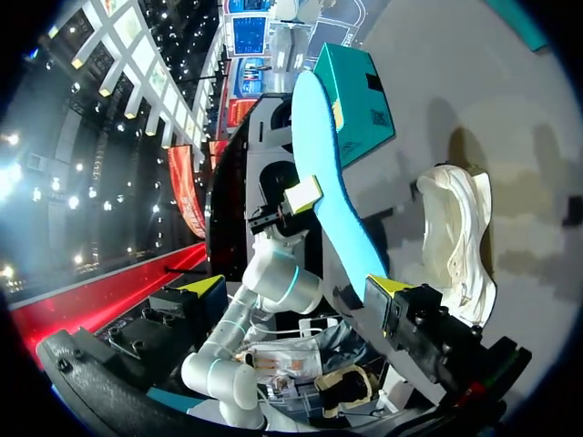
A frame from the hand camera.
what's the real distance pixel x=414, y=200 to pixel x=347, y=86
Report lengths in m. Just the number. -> 0.303
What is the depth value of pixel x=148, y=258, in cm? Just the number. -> 458.3
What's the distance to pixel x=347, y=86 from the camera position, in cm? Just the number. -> 37.7
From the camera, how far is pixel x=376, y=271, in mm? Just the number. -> 143
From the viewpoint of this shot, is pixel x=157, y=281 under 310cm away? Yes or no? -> no
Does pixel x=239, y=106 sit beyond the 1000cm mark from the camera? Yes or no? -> no
